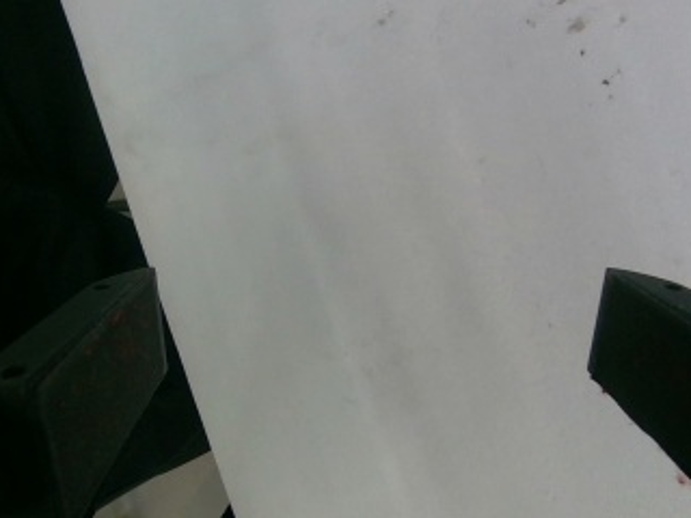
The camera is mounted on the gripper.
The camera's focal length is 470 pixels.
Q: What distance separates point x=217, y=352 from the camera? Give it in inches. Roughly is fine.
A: 8 inches
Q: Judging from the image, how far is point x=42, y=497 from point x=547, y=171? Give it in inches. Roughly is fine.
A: 7 inches
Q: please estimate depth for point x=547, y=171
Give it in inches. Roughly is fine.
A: 7 inches
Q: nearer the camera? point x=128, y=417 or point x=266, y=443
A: point x=128, y=417
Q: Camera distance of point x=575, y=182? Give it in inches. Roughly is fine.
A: 7 inches
